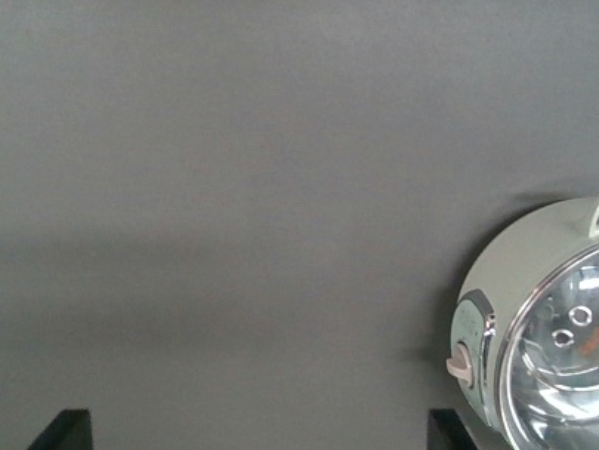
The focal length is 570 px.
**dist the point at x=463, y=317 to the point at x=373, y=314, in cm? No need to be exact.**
10 cm

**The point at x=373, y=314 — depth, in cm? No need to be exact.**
58 cm

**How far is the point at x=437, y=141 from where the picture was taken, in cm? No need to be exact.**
54 cm

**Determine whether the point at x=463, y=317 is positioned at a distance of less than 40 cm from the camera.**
no

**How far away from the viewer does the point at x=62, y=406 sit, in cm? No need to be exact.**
60 cm

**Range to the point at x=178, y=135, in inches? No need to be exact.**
21 in

